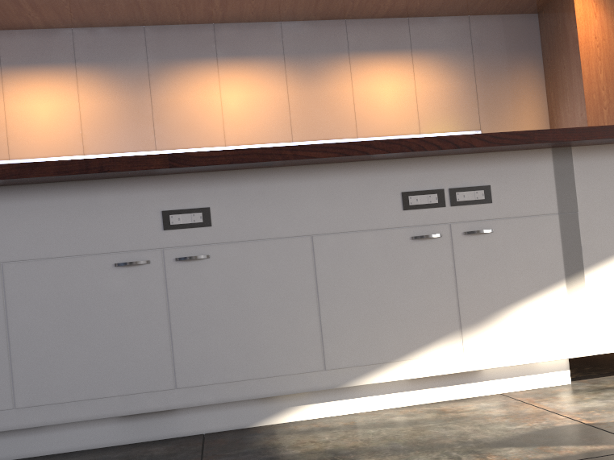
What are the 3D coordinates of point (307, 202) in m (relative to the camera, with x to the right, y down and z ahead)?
(0.00, -0.10, 2.56)

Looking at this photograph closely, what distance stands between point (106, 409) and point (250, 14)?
3504 mm

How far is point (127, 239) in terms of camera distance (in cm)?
247

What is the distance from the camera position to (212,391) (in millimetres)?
2461

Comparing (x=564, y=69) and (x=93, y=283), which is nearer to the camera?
(x=93, y=283)

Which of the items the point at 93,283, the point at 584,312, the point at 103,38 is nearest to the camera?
the point at 93,283

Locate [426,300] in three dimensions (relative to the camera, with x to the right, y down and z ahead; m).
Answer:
(0.44, 0.26, 2.58)

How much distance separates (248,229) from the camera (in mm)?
2525

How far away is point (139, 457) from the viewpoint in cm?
222

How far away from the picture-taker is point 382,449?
6.46 ft

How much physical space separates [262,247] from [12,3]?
3.13 metres

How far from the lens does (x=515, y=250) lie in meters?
2.64

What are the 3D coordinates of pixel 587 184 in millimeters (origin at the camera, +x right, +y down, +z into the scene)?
(1079, -178, 2701)

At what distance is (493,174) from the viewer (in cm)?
265

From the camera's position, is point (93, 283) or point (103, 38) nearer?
point (93, 283)

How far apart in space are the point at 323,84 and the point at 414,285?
10.1 feet

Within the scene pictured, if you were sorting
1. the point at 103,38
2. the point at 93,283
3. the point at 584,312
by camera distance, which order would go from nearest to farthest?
the point at 93,283
the point at 584,312
the point at 103,38

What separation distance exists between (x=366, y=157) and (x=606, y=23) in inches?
135

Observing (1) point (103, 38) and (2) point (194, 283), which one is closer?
(2) point (194, 283)

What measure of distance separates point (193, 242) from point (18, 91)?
319cm

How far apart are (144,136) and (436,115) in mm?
2163

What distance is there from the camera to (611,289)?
2.67 m

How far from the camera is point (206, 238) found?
2503 millimetres
